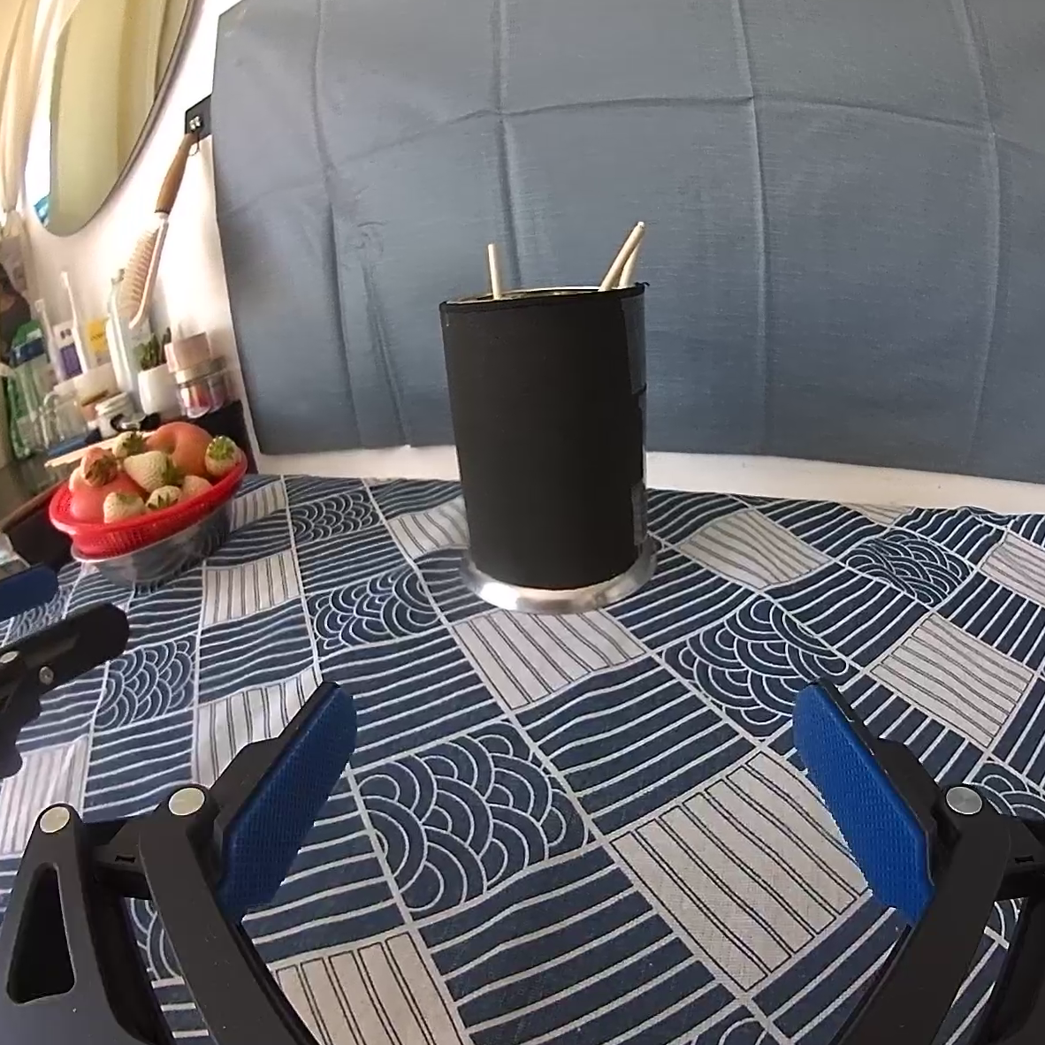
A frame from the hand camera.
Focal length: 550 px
Looking at the picture, what's the actual width of the tall black holder, in inches? -> 3.8 inches
depth of the tall black holder
Measure in inches. -> 9.2 inches
